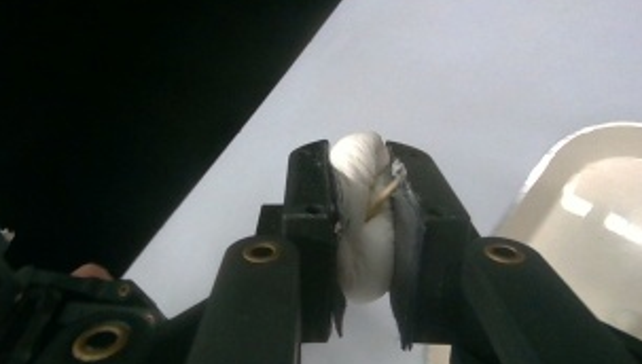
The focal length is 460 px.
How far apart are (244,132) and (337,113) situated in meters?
0.127

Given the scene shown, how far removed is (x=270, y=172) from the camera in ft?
1.337

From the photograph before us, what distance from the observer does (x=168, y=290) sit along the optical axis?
0.412 metres

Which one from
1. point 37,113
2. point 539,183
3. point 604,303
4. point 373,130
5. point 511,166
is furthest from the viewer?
point 37,113

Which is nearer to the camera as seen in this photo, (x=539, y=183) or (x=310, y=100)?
(x=539, y=183)

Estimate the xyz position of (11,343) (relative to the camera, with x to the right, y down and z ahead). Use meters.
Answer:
(-0.119, 0.062, 0.176)

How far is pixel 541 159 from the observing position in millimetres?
248

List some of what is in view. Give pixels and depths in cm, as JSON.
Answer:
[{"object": "soft white ball", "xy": [363, 221], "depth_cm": 9.5}]

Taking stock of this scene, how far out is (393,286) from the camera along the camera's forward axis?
94 millimetres

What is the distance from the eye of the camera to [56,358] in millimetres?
54

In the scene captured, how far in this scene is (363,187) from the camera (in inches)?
3.81

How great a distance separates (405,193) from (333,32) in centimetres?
41.0

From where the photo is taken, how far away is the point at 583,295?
20.2 centimetres

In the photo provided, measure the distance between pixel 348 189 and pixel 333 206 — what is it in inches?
0.47

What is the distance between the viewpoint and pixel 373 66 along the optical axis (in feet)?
1.283

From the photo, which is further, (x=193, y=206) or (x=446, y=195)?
(x=193, y=206)

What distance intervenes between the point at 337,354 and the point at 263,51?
64.1 centimetres

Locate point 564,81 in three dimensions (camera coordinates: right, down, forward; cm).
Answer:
(14.0, -5.8, 26.4)
